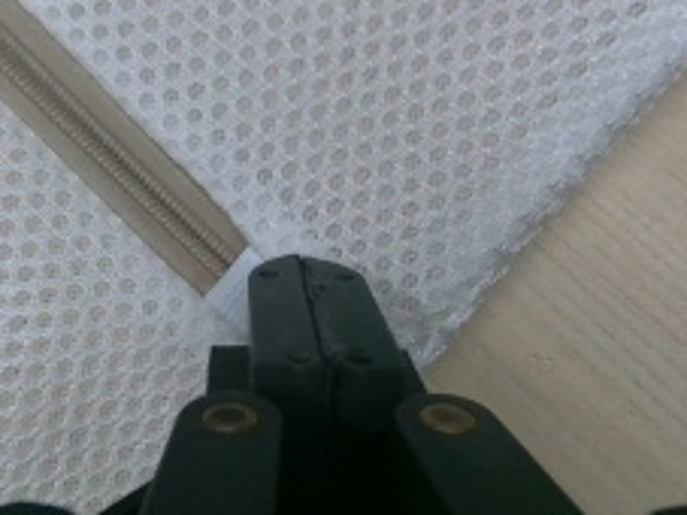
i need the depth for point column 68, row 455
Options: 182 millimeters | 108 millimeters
108 millimeters
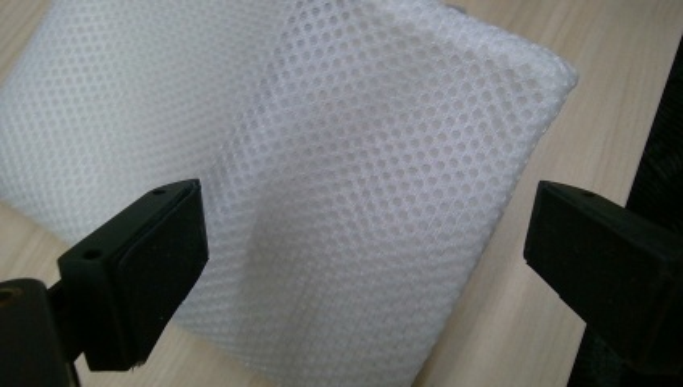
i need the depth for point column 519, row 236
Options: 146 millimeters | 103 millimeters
146 millimeters
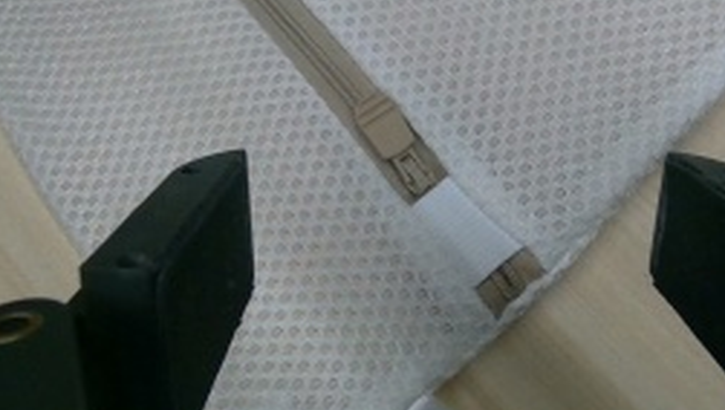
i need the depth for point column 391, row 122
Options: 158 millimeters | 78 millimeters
158 millimeters
